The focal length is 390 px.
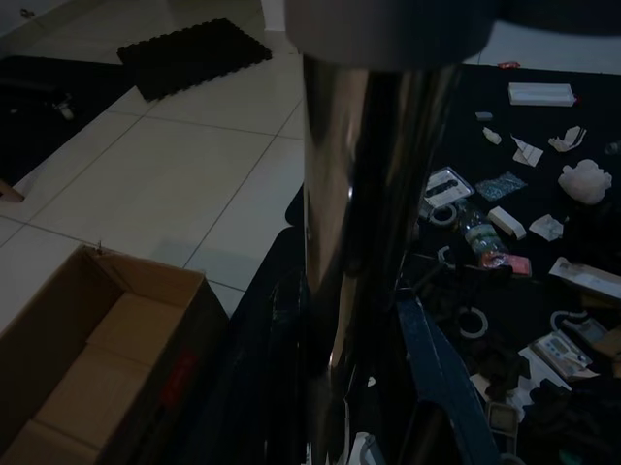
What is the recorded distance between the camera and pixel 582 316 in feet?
2.37

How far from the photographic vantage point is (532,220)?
2.917 feet

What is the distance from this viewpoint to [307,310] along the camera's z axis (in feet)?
0.25

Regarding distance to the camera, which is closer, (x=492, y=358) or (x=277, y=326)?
(x=277, y=326)

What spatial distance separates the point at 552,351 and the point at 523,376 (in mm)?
81

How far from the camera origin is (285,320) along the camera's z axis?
0.07 metres

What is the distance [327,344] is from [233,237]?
3.003ft

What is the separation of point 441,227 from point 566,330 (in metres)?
0.32

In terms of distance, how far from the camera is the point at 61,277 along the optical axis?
0.74 metres

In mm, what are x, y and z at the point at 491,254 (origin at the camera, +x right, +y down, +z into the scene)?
(375, 40, 807)

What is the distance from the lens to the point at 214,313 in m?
0.74

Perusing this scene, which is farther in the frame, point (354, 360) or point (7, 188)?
point (7, 188)

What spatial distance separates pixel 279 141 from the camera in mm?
1200

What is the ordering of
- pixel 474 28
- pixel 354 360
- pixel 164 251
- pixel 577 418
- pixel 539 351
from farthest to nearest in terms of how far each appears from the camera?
pixel 164 251
pixel 539 351
pixel 577 418
pixel 354 360
pixel 474 28

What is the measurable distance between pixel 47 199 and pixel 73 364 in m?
0.59

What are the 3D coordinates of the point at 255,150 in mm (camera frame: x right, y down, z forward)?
(-172, -259, 1184)

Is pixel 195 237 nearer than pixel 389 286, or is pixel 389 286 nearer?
pixel 389 286

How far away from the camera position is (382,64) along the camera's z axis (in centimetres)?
5.8

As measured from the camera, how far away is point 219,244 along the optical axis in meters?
0.96

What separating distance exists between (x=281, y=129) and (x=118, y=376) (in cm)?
83.5

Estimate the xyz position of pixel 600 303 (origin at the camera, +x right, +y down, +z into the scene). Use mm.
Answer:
(551, 131, 735)

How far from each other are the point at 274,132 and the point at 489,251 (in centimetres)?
74.8

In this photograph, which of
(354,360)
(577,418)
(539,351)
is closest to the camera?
(354,360)
